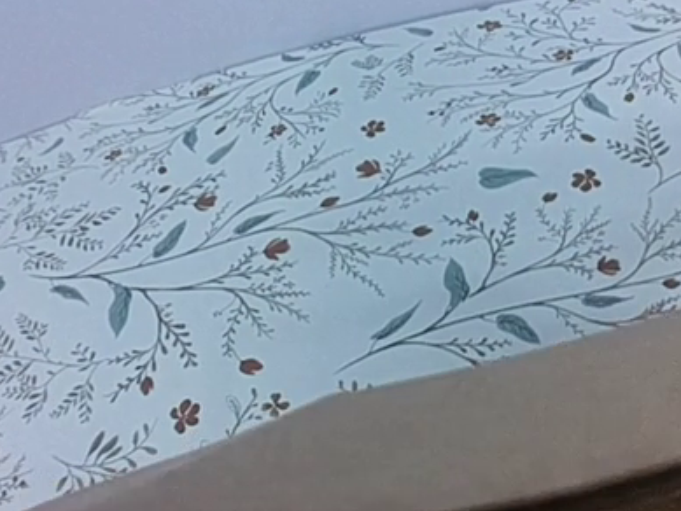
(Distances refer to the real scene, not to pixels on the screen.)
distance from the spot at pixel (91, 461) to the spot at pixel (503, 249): 9.0 inches
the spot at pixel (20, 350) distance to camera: 12.9 inches
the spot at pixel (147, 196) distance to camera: 15.6 inches
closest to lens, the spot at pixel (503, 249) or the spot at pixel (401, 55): the spot at pixel (503, 249)
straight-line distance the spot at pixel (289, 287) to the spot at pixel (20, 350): 7.0 inches
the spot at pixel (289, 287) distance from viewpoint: 12.0 inches
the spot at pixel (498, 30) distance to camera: 16.6 inches
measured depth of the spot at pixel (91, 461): 10.4 inches
